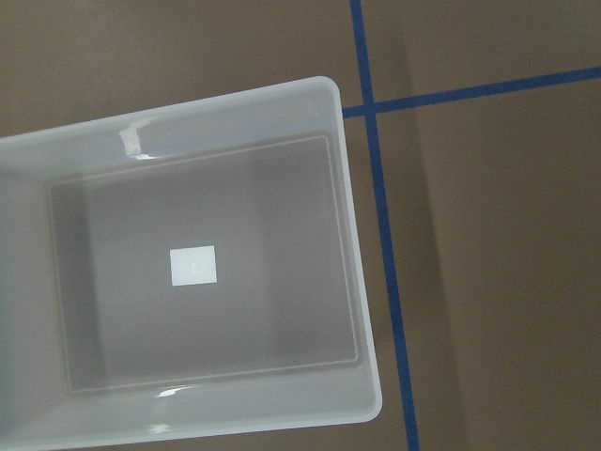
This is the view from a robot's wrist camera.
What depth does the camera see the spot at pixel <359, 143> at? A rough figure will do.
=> 41cm
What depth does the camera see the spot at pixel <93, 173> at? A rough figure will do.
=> 44cm
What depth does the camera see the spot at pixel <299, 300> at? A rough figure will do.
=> 41cm
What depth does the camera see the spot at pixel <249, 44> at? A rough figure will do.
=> 42cm
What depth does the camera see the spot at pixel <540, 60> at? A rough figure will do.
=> 39cm
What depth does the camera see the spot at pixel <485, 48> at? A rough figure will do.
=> 40cm
